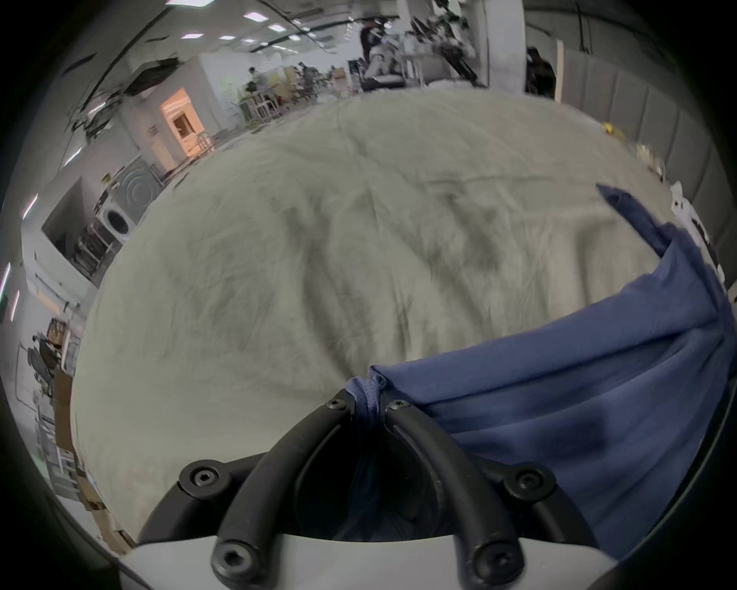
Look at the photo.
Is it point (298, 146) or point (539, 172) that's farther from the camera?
Point (298, 146)
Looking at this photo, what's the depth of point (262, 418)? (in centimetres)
Approximately 9.2 centimetres
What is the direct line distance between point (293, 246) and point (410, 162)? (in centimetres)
Approximately 14.1 centimetres
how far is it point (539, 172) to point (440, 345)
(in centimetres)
Approximately 22.3 centimetres
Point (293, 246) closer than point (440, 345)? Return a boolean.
False
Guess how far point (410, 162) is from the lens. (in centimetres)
Approximately 18.8 centimetres
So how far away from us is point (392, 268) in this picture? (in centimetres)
Approximately 12.4 centimetres
